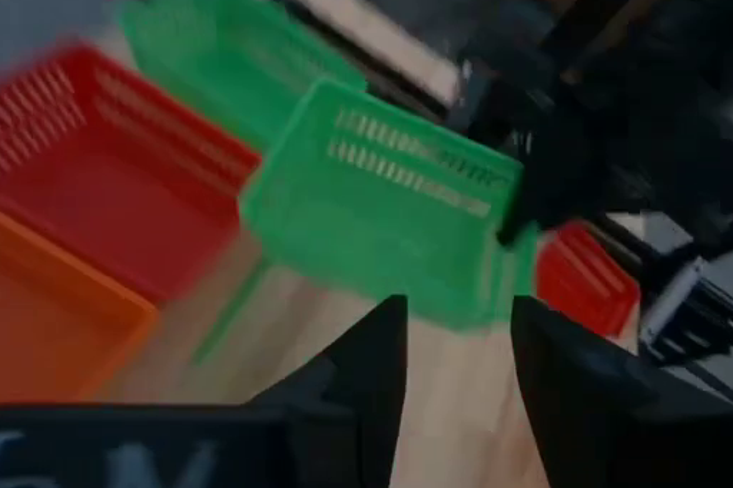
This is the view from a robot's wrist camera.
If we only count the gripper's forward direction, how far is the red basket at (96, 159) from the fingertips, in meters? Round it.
0.23 m
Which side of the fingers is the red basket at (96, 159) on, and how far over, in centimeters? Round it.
left 25 cm
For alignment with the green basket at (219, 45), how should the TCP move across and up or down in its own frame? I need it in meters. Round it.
left 0.19 m; up 0.08 m
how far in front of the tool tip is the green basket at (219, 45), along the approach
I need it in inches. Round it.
13 in
